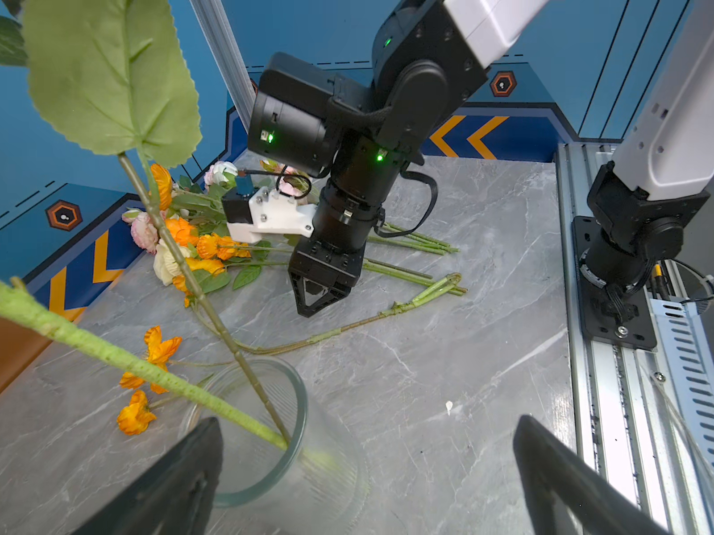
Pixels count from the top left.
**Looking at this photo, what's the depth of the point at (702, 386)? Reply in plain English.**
The image puts the point at (702, 386) at a depth of 0.299 m.

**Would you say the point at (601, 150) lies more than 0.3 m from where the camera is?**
yes

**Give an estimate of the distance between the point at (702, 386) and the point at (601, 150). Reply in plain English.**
The vector from the point at (702, 386) to the point at (601, 150) has a length of 0.427 m.

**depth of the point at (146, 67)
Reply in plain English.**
Looking through the camera, the point at (146, 67) is about 0.149 m away.

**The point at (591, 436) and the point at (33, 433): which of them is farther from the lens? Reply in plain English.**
For the point at (591, 436) versus the point at (33, 433), the deeper object is the point at (33, 433).

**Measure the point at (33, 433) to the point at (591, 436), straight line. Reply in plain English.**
Going straight from the point at (33, 433) to the point at (591, 436) covers 0.651 m.

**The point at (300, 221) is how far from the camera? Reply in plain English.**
The range from the camera to the point at (300, 221) is 0.304 m.

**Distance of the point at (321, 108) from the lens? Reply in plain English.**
In camera coordinates, the point at (321, 108) has a depth of 0.217 m.

